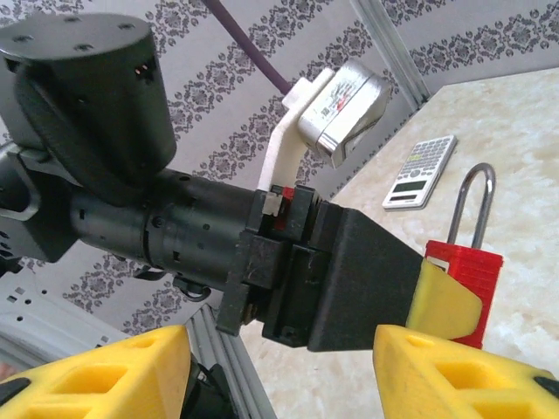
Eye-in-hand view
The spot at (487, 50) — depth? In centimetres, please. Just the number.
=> 65.0
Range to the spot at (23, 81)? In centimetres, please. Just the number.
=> 12.2
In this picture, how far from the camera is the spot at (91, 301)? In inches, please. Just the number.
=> 27.7
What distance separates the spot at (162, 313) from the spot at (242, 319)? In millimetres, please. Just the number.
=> 698
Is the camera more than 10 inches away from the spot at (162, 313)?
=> Yes
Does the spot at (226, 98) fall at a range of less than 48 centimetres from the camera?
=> No
